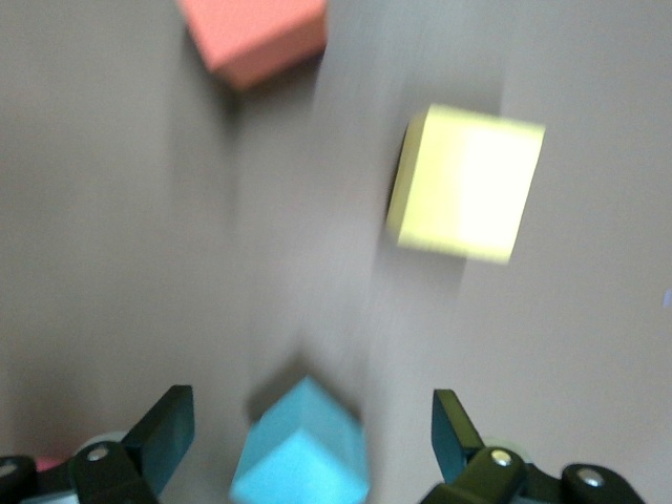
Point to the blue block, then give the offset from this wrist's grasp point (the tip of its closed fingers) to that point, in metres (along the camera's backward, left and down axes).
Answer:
[302, 446], offset (-0.074, 0.011, 0.050)

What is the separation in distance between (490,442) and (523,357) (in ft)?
0.233

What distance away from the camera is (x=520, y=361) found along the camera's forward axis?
289mm

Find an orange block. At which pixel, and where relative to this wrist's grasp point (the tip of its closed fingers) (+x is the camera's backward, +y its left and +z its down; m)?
[257,37], offset (-0.026, 0.028, -0.165)

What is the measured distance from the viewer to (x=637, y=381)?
0.962 feet

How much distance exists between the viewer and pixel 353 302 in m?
0.279

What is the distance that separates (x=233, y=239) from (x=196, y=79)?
101 mm

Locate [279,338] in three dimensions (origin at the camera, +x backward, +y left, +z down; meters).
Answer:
(-0.284, 0.042, 0.057)

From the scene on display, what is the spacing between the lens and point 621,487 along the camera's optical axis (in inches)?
3.68

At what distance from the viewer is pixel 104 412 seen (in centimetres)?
29.4

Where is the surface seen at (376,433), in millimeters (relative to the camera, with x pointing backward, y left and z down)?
(-301, -28, 131)

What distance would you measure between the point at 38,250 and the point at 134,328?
0.081m

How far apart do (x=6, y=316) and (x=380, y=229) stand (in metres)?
0.264

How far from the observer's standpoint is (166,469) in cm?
12.8

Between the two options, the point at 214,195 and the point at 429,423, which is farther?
the point at 429,423

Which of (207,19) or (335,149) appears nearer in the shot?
(207,19)

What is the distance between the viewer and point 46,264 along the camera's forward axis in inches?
10.69

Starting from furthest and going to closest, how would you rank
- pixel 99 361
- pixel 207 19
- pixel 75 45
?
pixel 99 361
pixel 75 45
pixel 207 19

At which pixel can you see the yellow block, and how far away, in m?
(467, 184), 0.205 m

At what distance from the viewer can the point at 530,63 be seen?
247 millimetres
